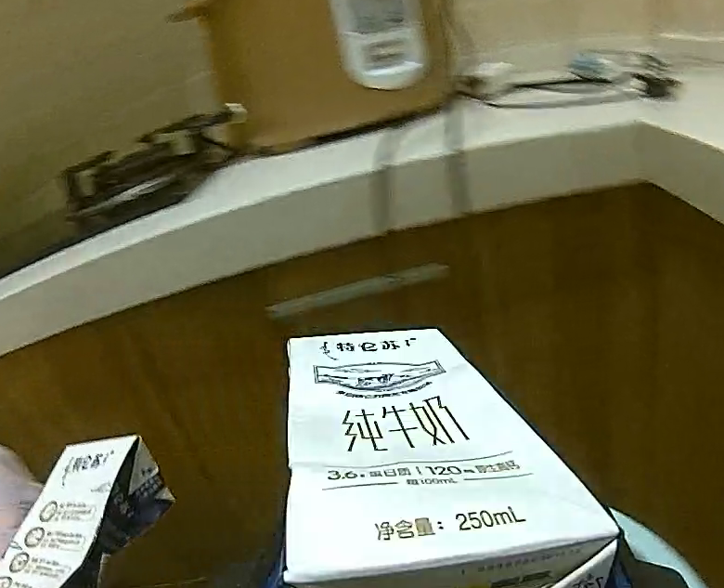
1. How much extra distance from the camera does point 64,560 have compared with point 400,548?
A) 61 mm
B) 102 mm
B
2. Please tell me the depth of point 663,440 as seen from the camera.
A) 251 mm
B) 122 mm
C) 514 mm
C
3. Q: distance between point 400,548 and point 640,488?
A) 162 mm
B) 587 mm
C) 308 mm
B
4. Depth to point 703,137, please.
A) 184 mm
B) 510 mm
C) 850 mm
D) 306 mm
D
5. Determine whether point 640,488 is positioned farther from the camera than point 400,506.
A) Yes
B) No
A
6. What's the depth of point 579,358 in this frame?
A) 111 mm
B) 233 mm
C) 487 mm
C
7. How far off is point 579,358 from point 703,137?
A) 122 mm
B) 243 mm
B
